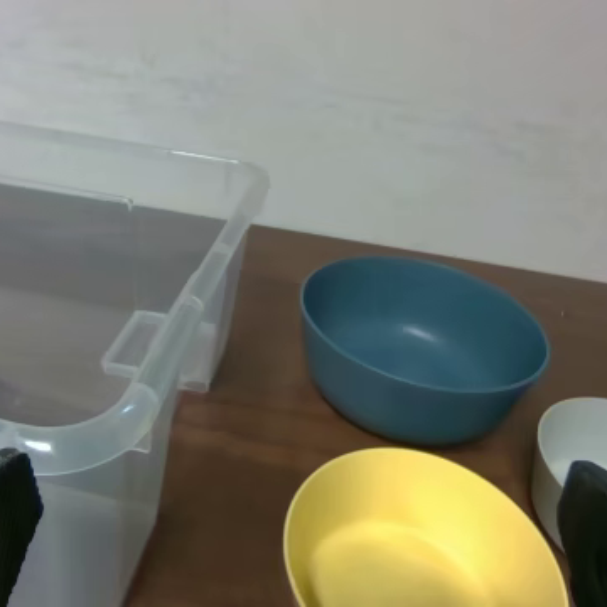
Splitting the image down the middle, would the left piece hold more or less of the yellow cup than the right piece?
less

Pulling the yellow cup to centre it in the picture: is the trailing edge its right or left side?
right

